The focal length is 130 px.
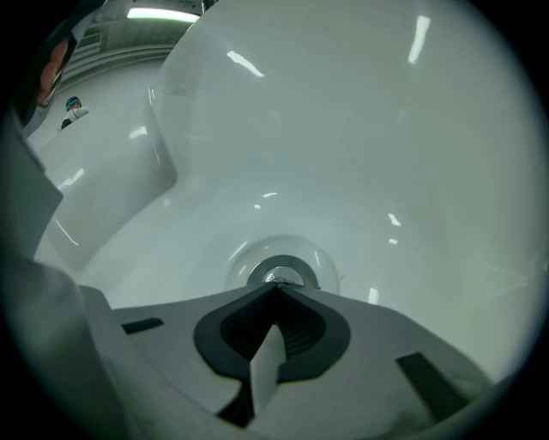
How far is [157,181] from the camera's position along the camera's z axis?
0.355m

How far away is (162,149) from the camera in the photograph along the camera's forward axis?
373 mm

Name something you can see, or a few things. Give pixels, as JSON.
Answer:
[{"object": "round chrome drain stopper", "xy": [280, 273]}]

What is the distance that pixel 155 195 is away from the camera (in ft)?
1.176
